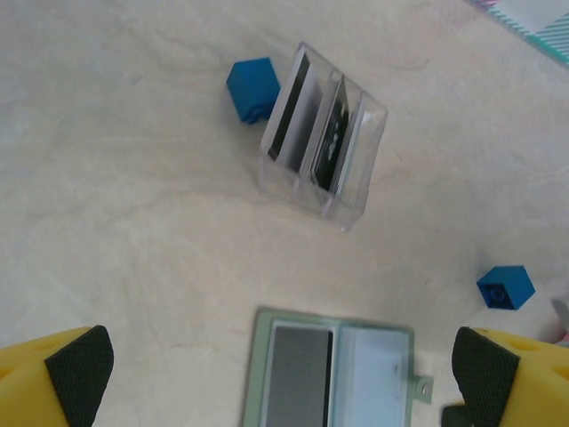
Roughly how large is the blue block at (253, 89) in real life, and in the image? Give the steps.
Real size ≈ 5.0 cm
Opposite edges: (243, 60), (265, 119)
Size in the image = √((265 − 243)² + (119 − 60)²) = 63 px
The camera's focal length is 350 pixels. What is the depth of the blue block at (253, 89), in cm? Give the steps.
Distance = focal length × real size ÷ size in the image = 350 × 5.0 ÷ 63 = 27.8 cm
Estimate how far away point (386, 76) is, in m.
0.377
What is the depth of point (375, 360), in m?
0.304
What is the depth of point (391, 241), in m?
0.342
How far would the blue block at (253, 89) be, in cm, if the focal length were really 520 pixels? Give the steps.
Distance = focal length × real size ÷ size in the image = 520 × 5.0 ÷ 63 = 41.3 cm
